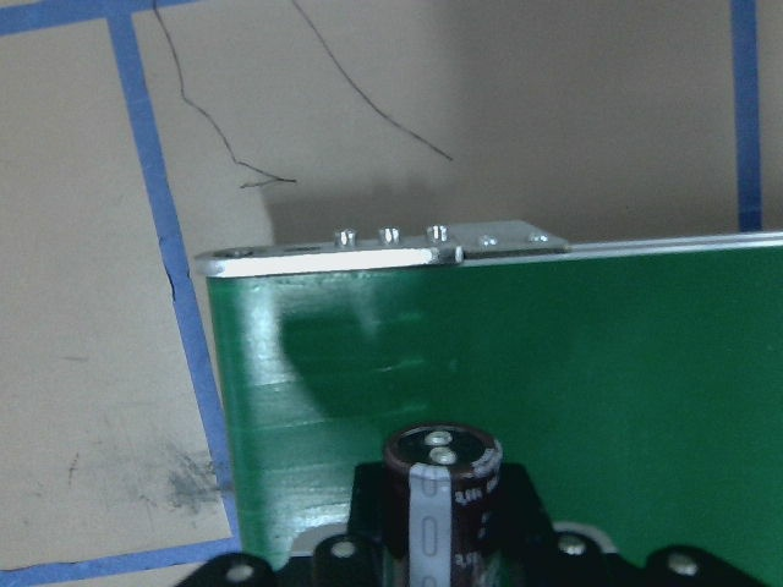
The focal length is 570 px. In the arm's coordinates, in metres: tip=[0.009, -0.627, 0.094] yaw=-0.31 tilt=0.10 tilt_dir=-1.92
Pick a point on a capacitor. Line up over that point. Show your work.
Capacitor: at (442, 477)
Going straight down, the gripper lands at: (438, 498)
Error right in the picture ≈ -0.001 m
Error up in the picture ≈ 0.022 m
Picture right, in the arm's axes = (cos(yaw), sin(yaw)) = (cos(-0.31), sin(-0.31)) = (0.952, -0.305)
Picture up, in the arm's axes = (-sin(yaw), cos(yaw)) = (0.305, 0.952)
Move = error right × picture right + error up × picture up = -0.001 × (0.952, -0.305) + 0.022 × (0.305, 0.952) = (0.006, 0.021) m
New position = tip + move = (0.009, -0.627) + (0.006, 0.021) = (0.015, -0.606) m
Length of the move = √(0.006² + 0.021²) = 0.022 m
Lined up before the move (within 0.02 m)? 0.022 ≥ 0.02, so no
